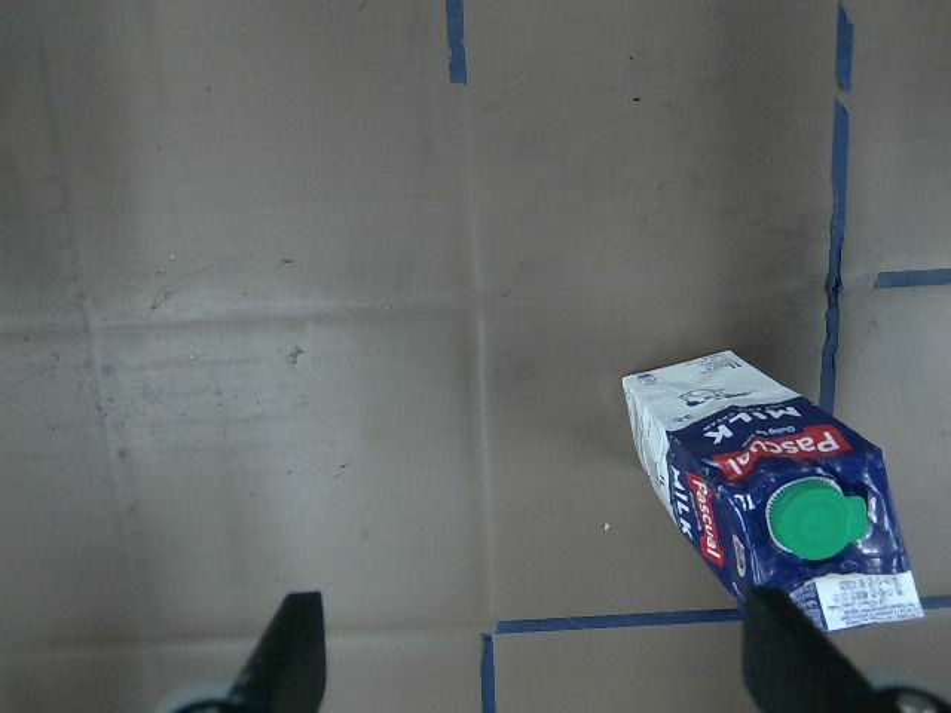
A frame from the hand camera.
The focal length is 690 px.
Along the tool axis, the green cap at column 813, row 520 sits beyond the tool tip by 11.5 cm.
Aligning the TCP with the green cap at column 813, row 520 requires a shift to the right.
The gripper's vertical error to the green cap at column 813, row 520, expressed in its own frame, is 2.1 cm down.
